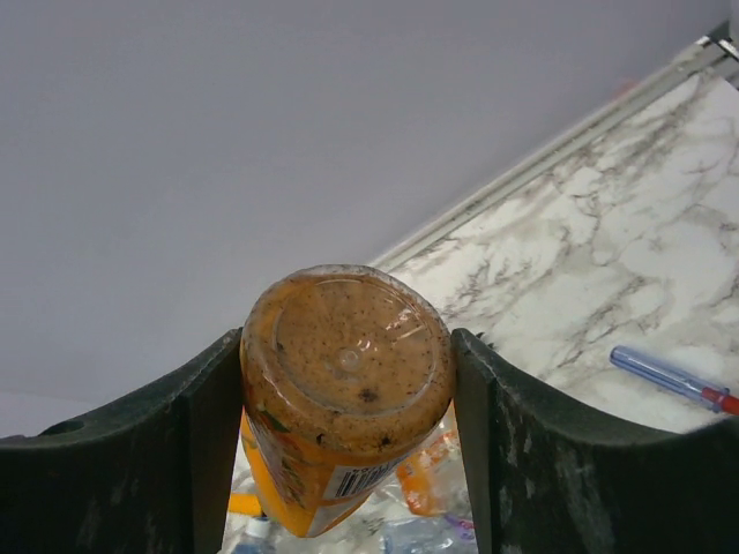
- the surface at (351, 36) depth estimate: 0.437 metres.
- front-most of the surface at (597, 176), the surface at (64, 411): The surface at (597, 176).
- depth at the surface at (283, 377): 0.110 metres.
